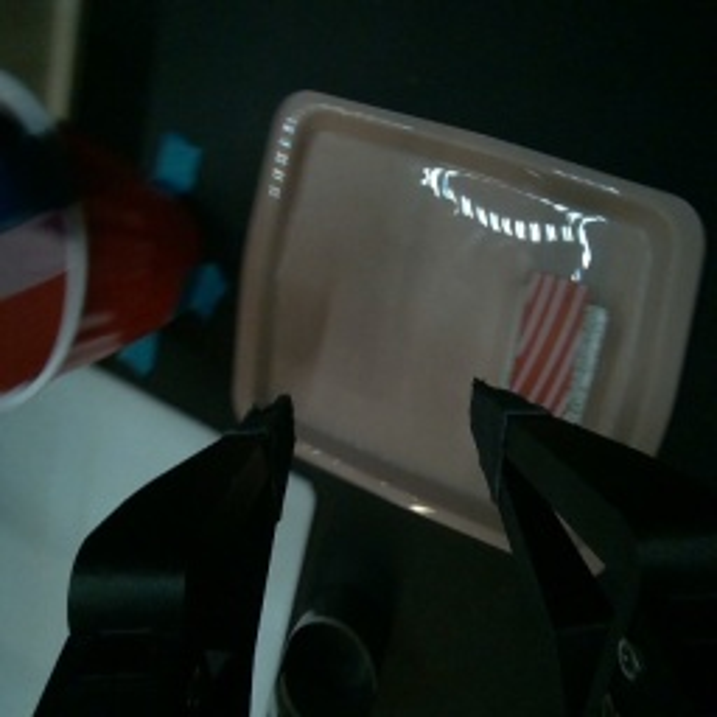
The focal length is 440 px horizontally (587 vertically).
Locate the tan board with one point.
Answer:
(463, 309)

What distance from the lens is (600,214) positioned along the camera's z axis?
0.764ft
